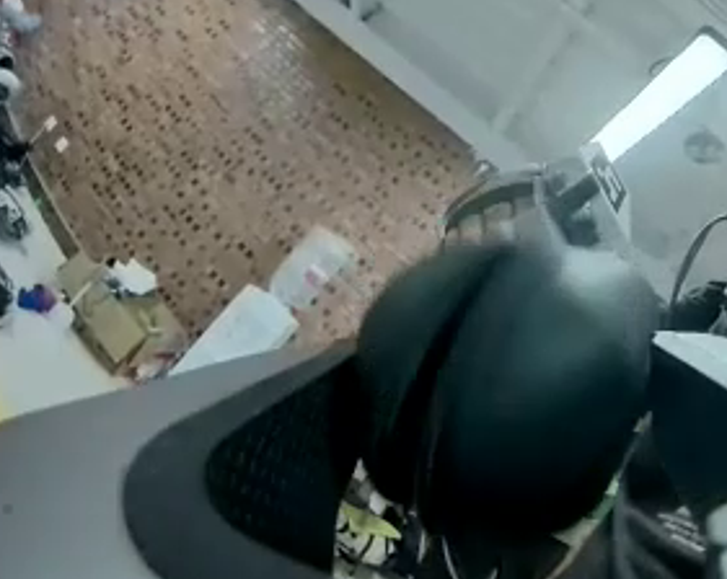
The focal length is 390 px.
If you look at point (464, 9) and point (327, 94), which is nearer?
point (464, 9)

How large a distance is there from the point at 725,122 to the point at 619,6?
89.7 cm

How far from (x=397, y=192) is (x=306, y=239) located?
67.8cm

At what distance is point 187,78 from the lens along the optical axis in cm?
271.2

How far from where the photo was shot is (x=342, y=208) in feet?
8.480

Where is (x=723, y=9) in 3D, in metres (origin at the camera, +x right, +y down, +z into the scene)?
(1.486, -1.118, 0.874)

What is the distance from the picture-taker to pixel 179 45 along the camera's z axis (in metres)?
2.745

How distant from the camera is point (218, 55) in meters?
2.726

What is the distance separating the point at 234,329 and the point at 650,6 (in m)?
2.710

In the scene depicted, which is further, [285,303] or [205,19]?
[205,19]

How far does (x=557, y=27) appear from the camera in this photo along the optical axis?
1.493m

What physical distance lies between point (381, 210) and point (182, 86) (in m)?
1.768

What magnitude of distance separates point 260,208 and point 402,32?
5.782 ft

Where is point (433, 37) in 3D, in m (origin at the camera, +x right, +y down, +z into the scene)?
(0.429, -1.882, 2.531)

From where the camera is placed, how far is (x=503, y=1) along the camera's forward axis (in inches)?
69.72

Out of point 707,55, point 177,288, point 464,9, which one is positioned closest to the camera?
point 707,55

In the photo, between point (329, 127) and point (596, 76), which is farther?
point (329, 127)

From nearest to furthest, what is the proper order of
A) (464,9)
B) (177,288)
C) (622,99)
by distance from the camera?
1. (622,99)
2. (464,9)
3. (177,288)

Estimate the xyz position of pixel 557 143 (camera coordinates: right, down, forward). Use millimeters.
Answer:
(1410, -1039, 2508)

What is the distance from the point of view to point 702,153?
4.034ft

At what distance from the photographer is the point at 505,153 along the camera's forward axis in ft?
8.405

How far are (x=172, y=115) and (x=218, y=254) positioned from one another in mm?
1085

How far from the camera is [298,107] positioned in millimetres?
2660
